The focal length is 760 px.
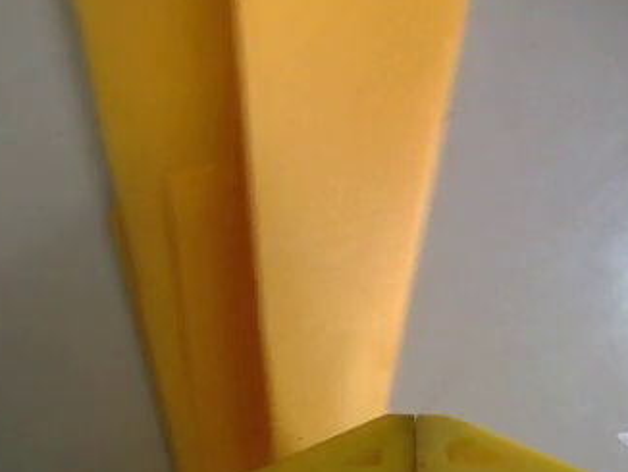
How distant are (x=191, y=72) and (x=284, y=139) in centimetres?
1.2

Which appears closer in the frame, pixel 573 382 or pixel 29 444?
pixel 29 444

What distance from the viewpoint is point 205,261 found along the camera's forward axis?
81 mm

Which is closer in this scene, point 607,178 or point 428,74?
point 428,74

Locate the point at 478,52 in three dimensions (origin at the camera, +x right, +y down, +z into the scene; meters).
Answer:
(0.024, -0.027, 0.109)

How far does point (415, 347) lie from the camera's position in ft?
0.379

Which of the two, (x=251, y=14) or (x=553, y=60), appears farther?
(x=553, y=60)

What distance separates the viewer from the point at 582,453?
142 mm

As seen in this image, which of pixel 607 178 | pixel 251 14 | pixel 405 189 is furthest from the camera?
pixel 607 178

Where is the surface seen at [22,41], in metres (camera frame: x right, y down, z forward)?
(-0.030, -0.020, 0.080)

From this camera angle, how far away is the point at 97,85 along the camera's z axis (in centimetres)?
8.4

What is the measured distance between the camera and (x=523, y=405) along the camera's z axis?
0.429 feet

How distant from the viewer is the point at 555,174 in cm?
12.3

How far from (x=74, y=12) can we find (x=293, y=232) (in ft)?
0.108

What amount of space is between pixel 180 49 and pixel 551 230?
7.3 cm

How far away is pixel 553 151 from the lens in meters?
0.121

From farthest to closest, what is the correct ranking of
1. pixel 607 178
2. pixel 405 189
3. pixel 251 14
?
pixel 607 178 → pixel 405 189 → pixel 251 14

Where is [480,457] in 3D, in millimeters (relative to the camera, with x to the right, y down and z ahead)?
(18, 23, 81)

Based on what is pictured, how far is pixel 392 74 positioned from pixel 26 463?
62 millimetres

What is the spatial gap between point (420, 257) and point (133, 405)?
0.145ft

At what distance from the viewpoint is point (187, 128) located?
7.9 cm

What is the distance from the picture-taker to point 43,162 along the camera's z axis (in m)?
0.084
